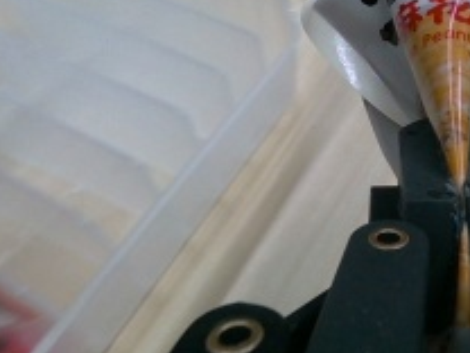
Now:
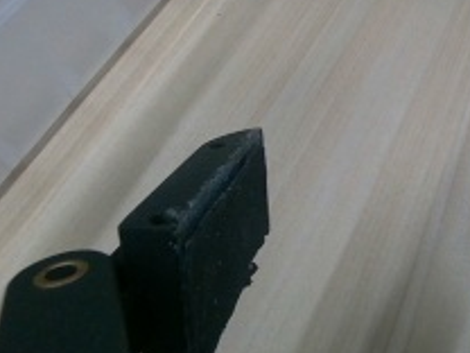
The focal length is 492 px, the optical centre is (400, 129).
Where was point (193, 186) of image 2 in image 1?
on the gripper
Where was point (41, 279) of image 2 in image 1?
on the gripper
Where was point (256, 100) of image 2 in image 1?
[305, 239]
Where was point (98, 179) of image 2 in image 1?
[197, 299]
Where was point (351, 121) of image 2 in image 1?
hidden
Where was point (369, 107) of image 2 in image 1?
hidden
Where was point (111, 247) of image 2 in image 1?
hidden
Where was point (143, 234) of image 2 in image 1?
on the gripper
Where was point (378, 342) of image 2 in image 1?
out of view
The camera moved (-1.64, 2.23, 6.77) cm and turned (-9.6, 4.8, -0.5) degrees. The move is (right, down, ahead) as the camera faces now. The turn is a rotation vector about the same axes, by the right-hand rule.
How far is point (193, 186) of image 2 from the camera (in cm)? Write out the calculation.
Same point in image 1: it moves with the camera, so can't triangulate
Depth ≈ 6.7 cm
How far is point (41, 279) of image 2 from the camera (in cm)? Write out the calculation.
Same point in image 1: it moves with the camera, so can't triangulate
Depth ≈ 5.8 cm
